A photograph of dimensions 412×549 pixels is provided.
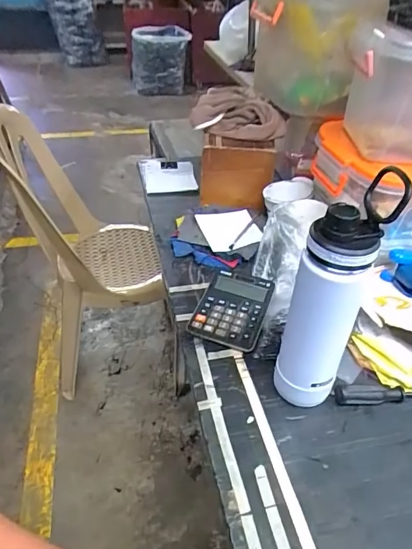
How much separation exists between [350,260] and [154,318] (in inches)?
55.49

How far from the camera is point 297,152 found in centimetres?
103.4

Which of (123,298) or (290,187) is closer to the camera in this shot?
(290,187)

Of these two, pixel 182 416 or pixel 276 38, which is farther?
pixel 182 416

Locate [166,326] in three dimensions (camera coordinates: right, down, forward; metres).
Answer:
(-0.157, 0.209, 1.730)

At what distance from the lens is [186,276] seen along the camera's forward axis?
2.434 feet

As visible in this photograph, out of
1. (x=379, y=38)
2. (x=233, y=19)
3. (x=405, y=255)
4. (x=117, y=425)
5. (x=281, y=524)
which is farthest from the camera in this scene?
(x=233, y=19)

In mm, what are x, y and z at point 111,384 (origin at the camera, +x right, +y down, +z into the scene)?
(-327, 380, 1500)

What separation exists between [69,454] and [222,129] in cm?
103.5

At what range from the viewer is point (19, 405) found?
4.817 feet

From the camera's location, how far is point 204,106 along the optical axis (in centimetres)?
81.9

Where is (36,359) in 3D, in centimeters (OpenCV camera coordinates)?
(-64.1, 32.1, 163.7)

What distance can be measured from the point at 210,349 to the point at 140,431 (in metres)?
0.85

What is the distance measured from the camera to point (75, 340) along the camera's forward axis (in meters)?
1.39

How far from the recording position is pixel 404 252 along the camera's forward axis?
0.72m

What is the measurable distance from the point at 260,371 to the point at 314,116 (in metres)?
0.51

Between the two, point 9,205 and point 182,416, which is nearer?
point 182,416

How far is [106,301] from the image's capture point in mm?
1238

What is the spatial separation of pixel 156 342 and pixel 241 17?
58.16 inches

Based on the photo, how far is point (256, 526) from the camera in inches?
17.53

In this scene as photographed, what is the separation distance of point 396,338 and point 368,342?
1.68 inches

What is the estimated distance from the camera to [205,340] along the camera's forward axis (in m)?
0.63

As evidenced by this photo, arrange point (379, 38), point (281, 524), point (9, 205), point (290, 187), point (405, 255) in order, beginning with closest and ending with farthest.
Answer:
1. point (281, 524)
2. point (379, 38)
3. point (405, 255)
4. point (290, 187)
5. point (9, 205)
